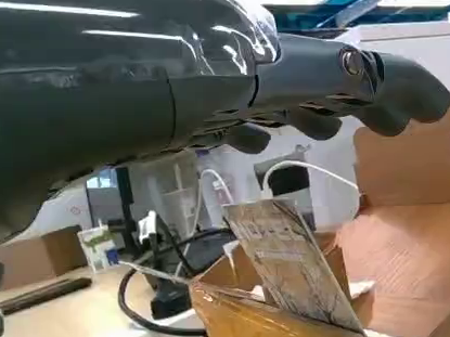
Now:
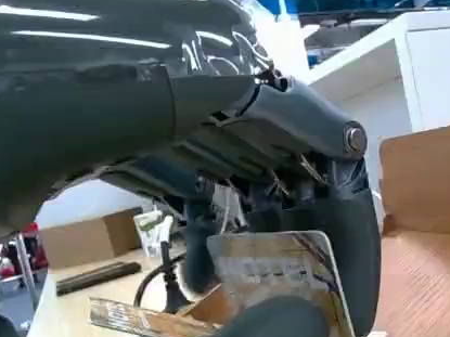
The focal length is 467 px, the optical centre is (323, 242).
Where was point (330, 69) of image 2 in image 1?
hidden
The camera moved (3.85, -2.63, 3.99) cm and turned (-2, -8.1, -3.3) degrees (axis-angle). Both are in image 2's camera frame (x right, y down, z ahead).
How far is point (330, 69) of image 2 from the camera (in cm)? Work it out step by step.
In image 1: hidden, so can't triangulate
Estimated depth ~ 54.6 cm
